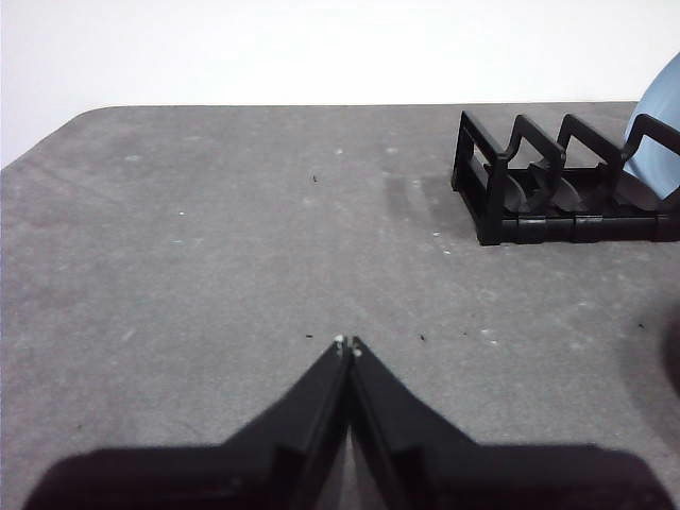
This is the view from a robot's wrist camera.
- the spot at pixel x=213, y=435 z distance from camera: 248 mm
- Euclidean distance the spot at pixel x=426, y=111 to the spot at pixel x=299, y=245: 413 mm
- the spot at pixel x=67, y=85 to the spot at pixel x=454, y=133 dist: 554 mm
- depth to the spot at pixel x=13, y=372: 281 mm
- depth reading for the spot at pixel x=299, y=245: 400 mm
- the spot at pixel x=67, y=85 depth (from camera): 699 mm
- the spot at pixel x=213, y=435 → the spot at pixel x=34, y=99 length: 676 mm
